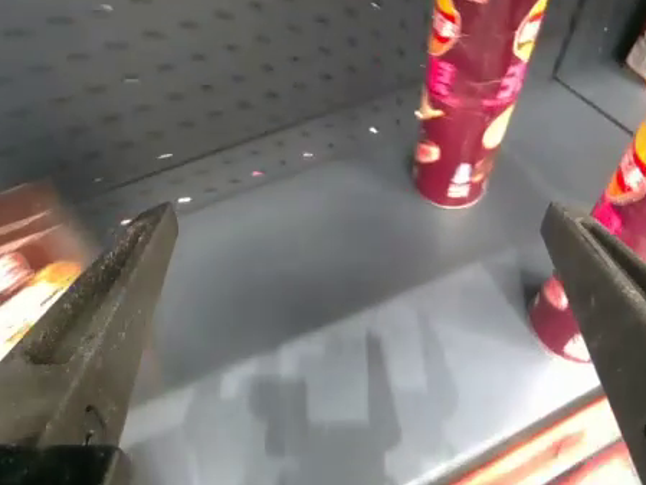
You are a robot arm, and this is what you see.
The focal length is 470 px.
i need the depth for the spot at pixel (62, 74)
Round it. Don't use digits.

thirty centimetres

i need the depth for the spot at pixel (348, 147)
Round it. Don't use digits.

forty-six centimetres

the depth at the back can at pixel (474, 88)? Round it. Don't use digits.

thirty-two centimetres

